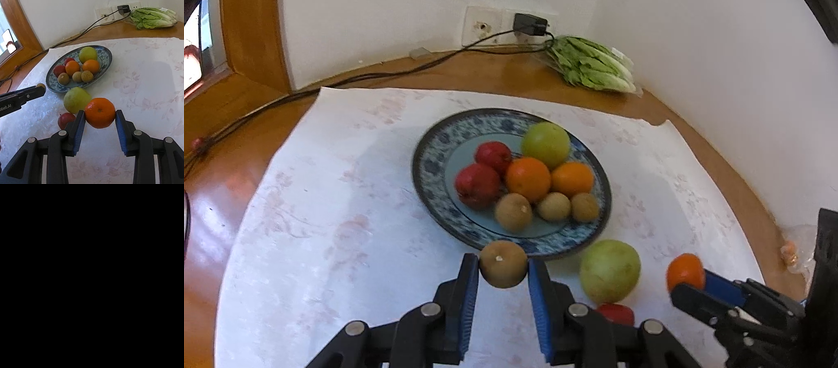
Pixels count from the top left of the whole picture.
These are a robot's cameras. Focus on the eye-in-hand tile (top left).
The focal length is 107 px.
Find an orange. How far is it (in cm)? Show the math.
Location: (100, 112)
Edges: (88, 102), (111, 123)
Size in pixels = sqrt((111 - 88)^2 + (123 - 102)^2) = 31 px
Real size ≈ 3.3 cm
Depth = focal length * real size / size in pixels = 107 * 3.3 / 31 = 11.4 cm
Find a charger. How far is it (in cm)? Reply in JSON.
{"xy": [124, 9], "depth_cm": 39.9}
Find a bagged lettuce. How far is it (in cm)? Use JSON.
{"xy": [153, 17], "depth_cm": 32.0}
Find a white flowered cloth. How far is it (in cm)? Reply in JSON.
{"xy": [161, 81], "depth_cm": 17.3}
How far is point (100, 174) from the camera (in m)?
0.10
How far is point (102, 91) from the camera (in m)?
0.20
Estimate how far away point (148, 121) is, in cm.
13.7
